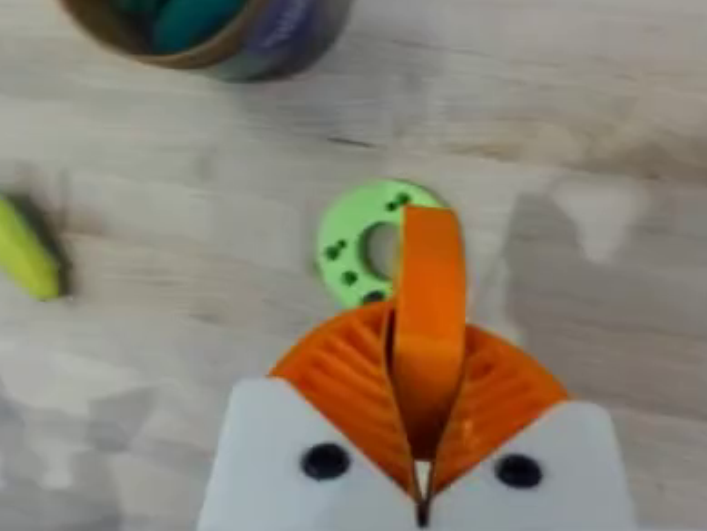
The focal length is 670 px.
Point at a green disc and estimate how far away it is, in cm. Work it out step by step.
Position in the image: (369, 206)
Edge pixels: (333, 294), (402, 182)
Size in the image = √((402 - 333)² + (294 - 182)²) = 132 px
Actual size ≈ 8.3 cm
Distance from the camera = focal length · actual size / size in the image = 670 · 8.3 / 132 = 42.1 cm
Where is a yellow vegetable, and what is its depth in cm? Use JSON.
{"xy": [11, 240], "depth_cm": 46.1}
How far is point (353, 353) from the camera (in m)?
0.176
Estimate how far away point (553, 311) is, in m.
0.413
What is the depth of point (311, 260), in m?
0.447
